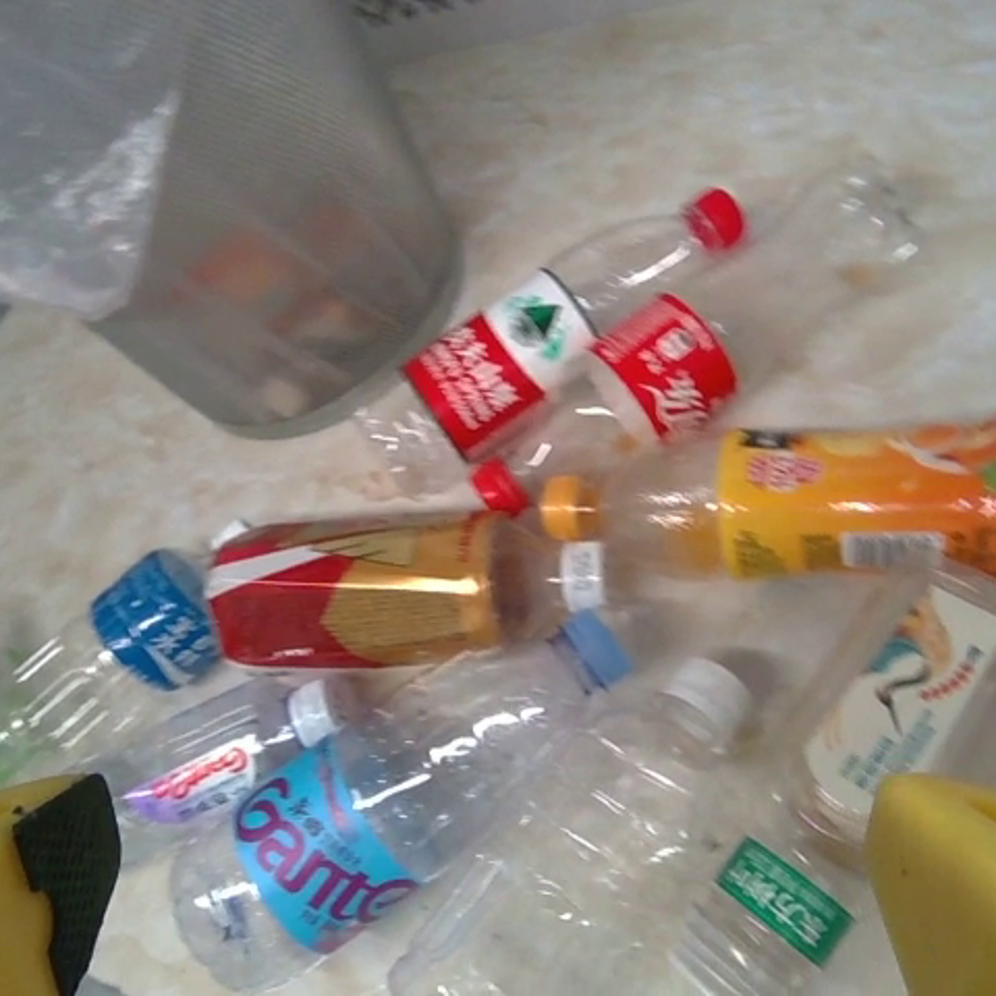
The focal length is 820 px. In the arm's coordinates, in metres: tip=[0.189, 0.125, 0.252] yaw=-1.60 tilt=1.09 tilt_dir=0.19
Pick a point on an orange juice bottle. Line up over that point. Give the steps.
Orange juice bottle: at (994, 492)
Going straight down, the gripper lands at: (743, 960)
Error right in the picture ≈ 0.110 m
Error up in the picture ≈ 0.133 m
Picture right, in the arm's axes = (cos(yaw), sin(yaw)) = (cos(-1.60), sin(-1.60)) = (-0.029, -1.000)
Picture up, in the arm's axes = (-sin(yaw), cos(yaw)) = (1.000, -0.029)
Move = error right × picture right + error up × picture up = 0.110 × (-0.029, -1.000) + 0.133 × (1.000, -0.029) = (0.130, -0.114) m
New position = tip + move = (0.189, 0.125) + (0.130, -0.114) = (0.319, 0.011) m
Distance to move = √(0.130² + (-0.114)²) = 0.173 m
Lined up before moving (within 0.02 m)? 0.173 ≥ 0.02, so no
